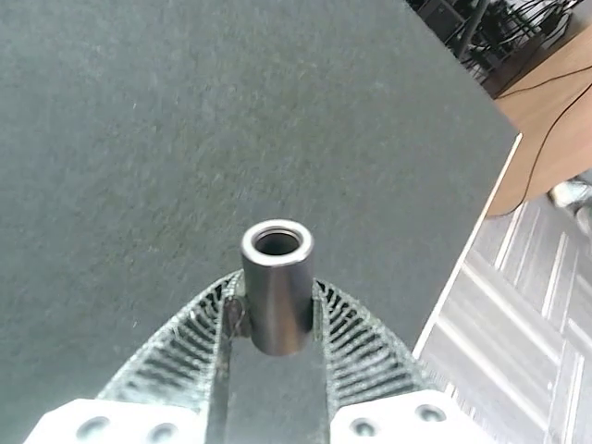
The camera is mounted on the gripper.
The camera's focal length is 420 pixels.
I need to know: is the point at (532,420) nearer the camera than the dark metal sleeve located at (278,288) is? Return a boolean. False
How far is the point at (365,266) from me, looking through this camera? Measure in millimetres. 229 mm
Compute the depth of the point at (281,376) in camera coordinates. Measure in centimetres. 18.3 cm
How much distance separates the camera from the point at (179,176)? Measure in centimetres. 19.8 cm
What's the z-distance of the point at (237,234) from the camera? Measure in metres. 0.200 m
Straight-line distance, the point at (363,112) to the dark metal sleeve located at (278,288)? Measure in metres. 0.198 m
